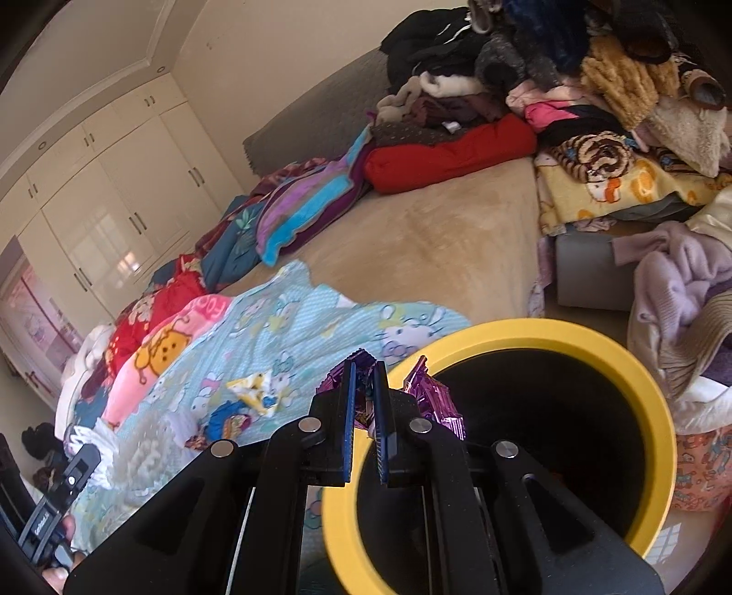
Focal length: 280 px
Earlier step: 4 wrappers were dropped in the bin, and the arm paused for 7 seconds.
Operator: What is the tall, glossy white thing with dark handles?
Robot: It is a built-in wardrobe.
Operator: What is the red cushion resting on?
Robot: The red cushion is on the beige-covered bed or sofa.
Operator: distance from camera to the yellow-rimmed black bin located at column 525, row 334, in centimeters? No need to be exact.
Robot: 22 cm
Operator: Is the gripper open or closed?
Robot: The gripper is closed around a shiny purple wrapper.
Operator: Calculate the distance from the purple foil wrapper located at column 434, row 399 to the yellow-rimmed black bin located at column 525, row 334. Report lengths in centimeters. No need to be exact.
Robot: 15 cm
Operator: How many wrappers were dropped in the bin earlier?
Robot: 4 wrappers were dropped in the bin earlier.
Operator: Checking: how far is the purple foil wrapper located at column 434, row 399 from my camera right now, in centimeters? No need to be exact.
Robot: 12 cm
